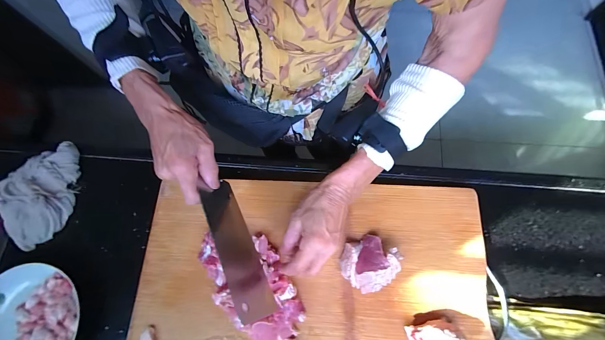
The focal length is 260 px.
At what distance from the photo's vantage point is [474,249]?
366 mm

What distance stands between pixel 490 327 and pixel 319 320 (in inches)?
8.89

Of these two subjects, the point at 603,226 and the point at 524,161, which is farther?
the point at 524,161

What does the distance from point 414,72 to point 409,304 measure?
0.303m

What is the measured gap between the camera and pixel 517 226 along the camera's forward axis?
1.295 ft

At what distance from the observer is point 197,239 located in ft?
1.300

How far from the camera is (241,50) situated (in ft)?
0.951

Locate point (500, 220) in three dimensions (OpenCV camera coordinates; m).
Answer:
(0.306, 0.079, 0.398)

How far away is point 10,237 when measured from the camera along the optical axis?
1.402 ft

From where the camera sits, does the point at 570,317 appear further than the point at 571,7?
No

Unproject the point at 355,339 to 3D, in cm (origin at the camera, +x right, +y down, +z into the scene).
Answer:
(7.1, 22.7, 34.4)

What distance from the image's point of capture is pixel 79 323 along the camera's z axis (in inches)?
14.34

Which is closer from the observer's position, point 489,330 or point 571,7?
point 489,330

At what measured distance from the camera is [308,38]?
24.8 centimetres

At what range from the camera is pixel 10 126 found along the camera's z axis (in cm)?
109.0

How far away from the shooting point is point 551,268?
375mm

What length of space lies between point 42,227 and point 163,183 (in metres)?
0.210

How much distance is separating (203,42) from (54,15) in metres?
1.151

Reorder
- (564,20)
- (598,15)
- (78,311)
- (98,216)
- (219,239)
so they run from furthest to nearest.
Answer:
1. (564,20)
2. (598,15)
3. (98,216)
4. (78,311)
5. (219,239)

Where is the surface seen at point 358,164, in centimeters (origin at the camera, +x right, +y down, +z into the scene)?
(6.7, -0.7, 30.8)

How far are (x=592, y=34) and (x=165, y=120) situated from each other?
2.145 m

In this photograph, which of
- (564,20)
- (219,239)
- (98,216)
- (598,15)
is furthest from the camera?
(564,20)

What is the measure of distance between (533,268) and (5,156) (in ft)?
5.592
